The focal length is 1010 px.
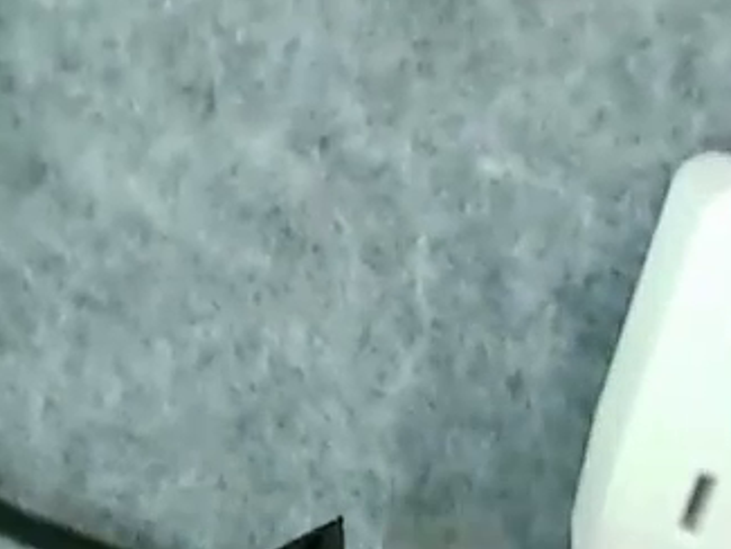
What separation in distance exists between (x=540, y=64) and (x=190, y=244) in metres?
0.044

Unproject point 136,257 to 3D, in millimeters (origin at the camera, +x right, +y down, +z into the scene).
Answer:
(-27, -2, 121)

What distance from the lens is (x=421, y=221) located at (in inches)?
4.51

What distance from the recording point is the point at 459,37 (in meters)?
0.109

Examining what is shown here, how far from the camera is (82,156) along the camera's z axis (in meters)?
0.118

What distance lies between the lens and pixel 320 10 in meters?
0.110

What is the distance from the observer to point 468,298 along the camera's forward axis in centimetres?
11.6

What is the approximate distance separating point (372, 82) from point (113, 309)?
41 mm

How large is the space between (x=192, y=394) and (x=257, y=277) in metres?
0.018

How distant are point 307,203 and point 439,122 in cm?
1.7

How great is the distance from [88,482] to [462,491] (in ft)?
0.158

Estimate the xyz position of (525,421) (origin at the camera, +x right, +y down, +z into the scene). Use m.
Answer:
(0.019, 0.017, 0.119)

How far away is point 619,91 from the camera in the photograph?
108 millimetres

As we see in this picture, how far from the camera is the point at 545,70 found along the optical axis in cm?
10.8

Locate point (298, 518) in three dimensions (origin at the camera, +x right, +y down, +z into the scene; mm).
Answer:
(-9, 31, 127)

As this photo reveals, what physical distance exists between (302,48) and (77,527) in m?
0.068

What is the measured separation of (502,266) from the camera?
11.4 cm

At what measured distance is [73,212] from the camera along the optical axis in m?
0.120
